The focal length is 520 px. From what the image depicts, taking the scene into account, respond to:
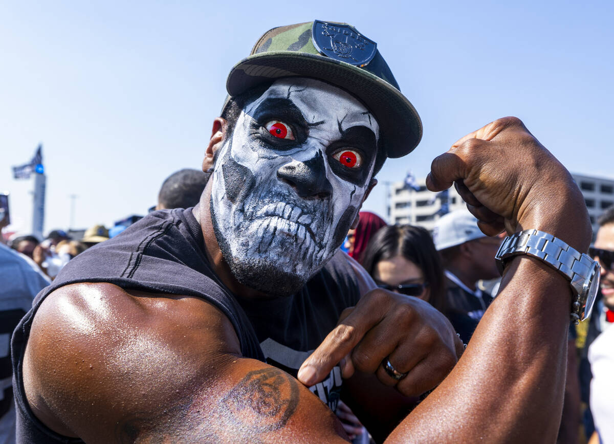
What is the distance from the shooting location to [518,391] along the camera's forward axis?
4.30 feet

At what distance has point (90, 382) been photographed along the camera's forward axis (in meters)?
1.38

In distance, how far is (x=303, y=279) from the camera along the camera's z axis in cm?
200

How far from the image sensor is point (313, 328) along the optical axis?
7.58 ft

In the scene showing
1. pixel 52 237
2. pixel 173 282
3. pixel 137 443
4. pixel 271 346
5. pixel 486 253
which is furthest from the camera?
pixel 52 237

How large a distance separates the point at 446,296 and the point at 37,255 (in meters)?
6.12

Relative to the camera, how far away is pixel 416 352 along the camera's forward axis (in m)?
1.74

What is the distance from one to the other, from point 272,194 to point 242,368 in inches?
28.7

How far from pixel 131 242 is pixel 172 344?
0.53m

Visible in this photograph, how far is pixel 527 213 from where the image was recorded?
1602 millimetres

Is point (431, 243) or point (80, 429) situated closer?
point (80, 429)

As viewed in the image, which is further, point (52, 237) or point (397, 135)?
point (52, 237)

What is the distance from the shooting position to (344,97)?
7.07 feet

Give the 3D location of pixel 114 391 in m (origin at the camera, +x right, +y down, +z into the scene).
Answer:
(-0.50, 0.45, 1.37)

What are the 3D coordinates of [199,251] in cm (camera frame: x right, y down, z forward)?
(-42, 12, 201)

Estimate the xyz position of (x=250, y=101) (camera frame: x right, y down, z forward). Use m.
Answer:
(-0.24, -0.51, 2.19)

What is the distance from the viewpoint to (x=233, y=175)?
2076 millimetres

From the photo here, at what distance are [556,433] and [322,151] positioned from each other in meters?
1.25

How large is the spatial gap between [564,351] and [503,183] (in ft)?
1.77

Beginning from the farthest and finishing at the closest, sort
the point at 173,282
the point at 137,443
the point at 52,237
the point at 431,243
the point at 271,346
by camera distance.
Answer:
the point at 52,237
the point at 431,243
the point at 271,346
the point at 173,282
the point at 137,443

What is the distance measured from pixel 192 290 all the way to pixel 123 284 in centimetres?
20

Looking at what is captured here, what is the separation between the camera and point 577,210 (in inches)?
62.7
